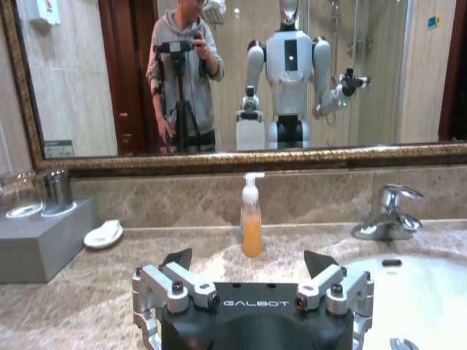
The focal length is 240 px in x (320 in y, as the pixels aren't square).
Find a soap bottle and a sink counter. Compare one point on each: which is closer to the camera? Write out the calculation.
Soap bottle: at (252, 219), depth ≈ 58.5 cm
Sink counter: at (87, 307), depth ≈ 48.3 cm
Depths: 48.3 < 58.5
Closer to the camera: sink counter
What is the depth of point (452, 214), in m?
0.678
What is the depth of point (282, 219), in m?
0.712
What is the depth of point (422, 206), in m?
0.679
